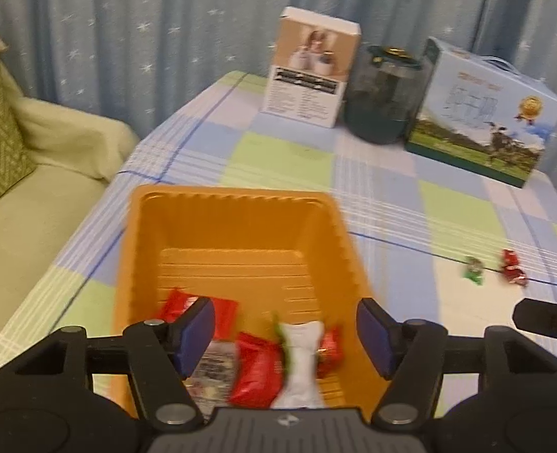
Ranking the milk carton located at (482, 115) and the orange tray located at (236, 246) by depth, the farther comes out as the milk carton.
Of the white bone-shaped wrapper located at (305, 362) and the small white box located at (313, 71), the more remote from the camera is the small white box.
Of the point at (495, 246) and the point at (280, 56), the one sitting further away is the point at (280, 56).
From the lens, the point at (44, 174) is about 92.1 cm away.
In this image, the depth of the dark green jar located at (386, 100) is roughly 61.9 cm.
The distance from the camera to the point at (337, 173) exceeds that to the point at (492, 304) by 14.6 cm.
Relative to the camera, the point at (8, 452) sits at a depth of 4.2 cm.
The point at (378, 56) lies at roughly 57.5 cm from the camera.
